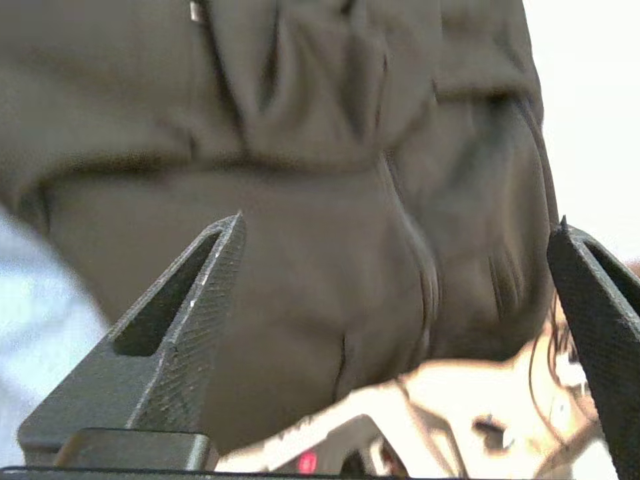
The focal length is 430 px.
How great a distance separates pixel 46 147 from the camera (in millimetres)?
291

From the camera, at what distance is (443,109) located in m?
0.43

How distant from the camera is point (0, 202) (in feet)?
0.91

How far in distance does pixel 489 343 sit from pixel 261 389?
26.9 centimetres

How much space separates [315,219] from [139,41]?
182 millimetres

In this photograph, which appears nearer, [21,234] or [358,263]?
[21,234]

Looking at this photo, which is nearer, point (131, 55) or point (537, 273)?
point (131, 55)

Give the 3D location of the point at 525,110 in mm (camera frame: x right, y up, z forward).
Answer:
(223, 141, 450)

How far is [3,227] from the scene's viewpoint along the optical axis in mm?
276

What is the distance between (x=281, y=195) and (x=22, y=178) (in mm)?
167

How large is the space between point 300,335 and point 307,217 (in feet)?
0.33

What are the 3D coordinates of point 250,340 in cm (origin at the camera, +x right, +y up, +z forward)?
(-5.4, -7.9, 34.6)

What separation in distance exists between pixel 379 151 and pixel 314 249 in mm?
110

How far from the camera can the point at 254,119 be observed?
1.143ft

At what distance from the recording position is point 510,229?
440 mm

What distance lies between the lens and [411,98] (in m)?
0.40

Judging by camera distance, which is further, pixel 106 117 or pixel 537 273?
pixel 537 273

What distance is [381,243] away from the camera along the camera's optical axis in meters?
0.39

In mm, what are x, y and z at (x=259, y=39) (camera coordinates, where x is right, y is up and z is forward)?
(-47, 159, 351)

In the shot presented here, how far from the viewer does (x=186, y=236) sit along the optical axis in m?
0.32

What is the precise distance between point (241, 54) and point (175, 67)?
0.05m
